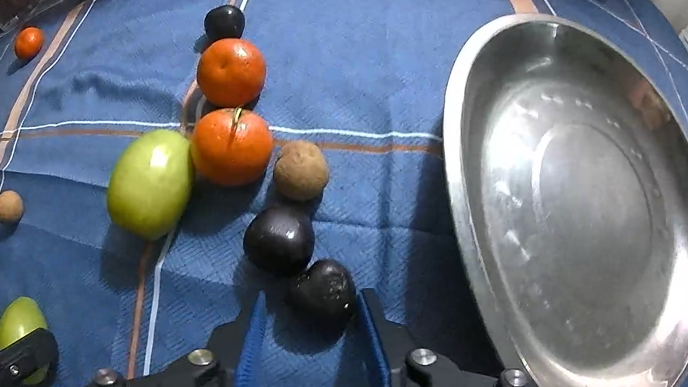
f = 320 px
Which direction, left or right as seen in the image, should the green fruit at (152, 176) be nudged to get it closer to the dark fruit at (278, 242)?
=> right
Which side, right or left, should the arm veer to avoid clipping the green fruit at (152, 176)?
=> right
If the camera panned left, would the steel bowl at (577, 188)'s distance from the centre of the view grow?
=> yes
